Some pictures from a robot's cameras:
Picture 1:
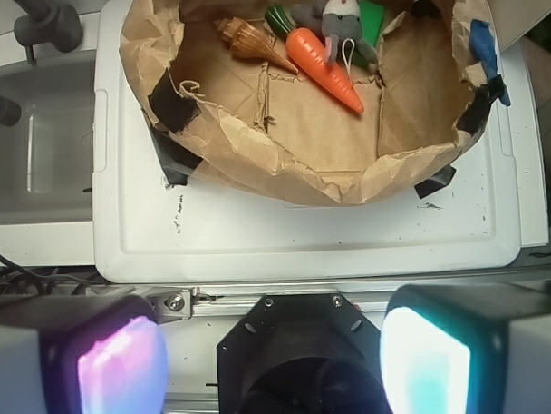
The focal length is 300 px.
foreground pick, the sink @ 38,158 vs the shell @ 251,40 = shell
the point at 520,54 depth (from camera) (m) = 0.293
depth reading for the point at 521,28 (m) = 0.248
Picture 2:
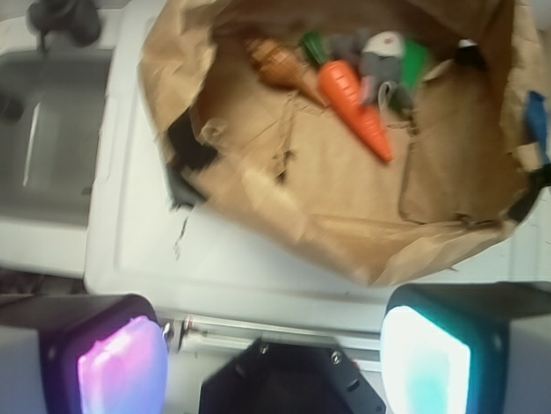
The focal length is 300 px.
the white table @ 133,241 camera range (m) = 0.268
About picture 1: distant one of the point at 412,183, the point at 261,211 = point at 261,211
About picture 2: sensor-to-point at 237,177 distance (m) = 0.143
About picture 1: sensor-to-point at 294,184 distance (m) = 0.161
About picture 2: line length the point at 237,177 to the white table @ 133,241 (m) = 0.175
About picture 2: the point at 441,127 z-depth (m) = 0.264
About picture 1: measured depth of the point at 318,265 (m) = 0.285
